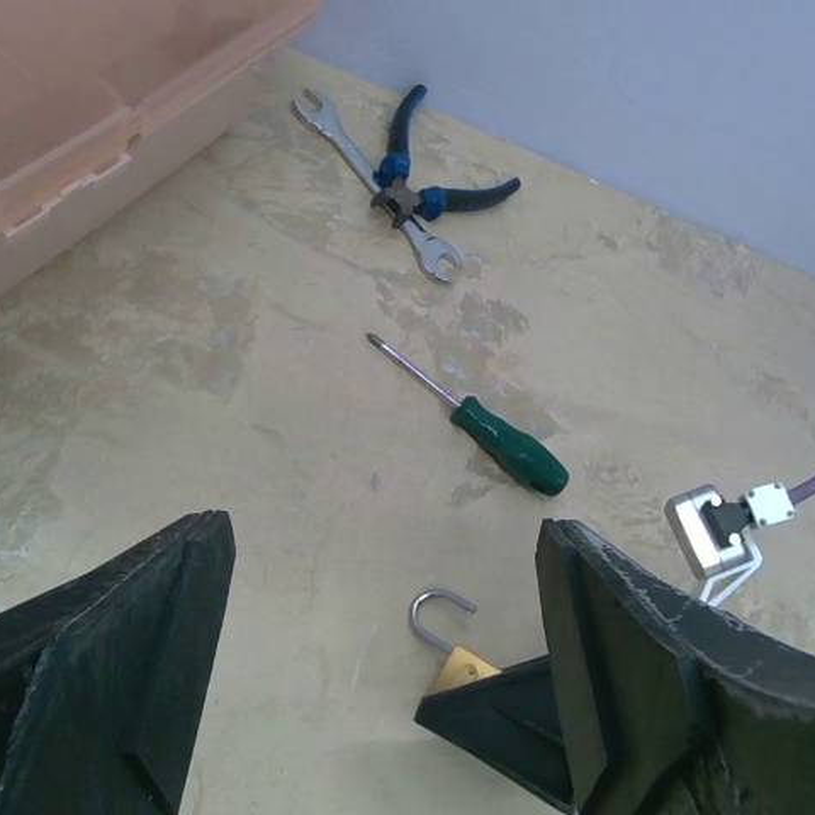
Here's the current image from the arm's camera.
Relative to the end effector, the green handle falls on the right.
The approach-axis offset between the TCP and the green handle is 21.0 cm.
